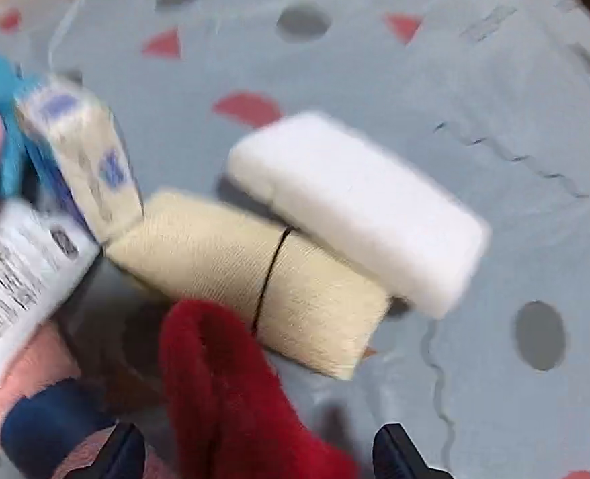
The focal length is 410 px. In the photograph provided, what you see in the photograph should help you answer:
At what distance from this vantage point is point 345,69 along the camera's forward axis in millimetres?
215

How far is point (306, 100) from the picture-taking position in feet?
0.674

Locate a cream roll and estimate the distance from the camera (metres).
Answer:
(246, 278), 0.141 metres

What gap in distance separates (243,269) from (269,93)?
10.9cm

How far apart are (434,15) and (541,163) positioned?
4.84 inches

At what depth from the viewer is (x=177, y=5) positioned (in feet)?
0.789

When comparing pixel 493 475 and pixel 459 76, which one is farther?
pixel 459 76

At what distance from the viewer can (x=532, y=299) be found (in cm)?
16.5

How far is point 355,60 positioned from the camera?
0.218 m

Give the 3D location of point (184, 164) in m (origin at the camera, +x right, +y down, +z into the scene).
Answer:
(-0.052, -0.037, 0.191)

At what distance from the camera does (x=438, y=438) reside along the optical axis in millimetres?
142

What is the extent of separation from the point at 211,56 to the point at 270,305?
158mm

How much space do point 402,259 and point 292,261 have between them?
1.51 inches

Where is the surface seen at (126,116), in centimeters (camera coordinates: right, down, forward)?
(-8.8, -7.0, 20.4)

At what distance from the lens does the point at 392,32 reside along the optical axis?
0.753 feet

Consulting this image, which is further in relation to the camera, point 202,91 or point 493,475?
point 202,91

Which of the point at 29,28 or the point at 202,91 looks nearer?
the point at 202,91

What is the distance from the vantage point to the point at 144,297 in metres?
0.159

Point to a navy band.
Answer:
[44,420]
